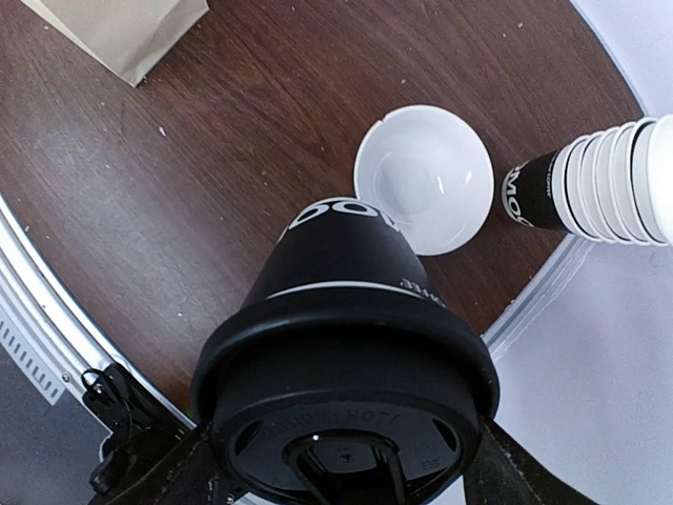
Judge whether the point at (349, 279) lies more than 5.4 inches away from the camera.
No

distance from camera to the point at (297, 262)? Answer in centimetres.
The point at (297, 262) appears at a camera distance of 10.5 centimetres.

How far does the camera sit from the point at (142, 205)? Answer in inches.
The estimated depth of the point at (142, 205) from the camera is 11.4 inches.

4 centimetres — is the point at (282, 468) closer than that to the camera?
No

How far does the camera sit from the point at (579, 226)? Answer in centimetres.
The point at (579, 226) lies at roughly 23.6 centimetres from the camera.

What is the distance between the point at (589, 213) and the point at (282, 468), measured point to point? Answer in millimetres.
Going straight from the point at (589, 213) to the point at (282, 468) covers 252 millimetres.

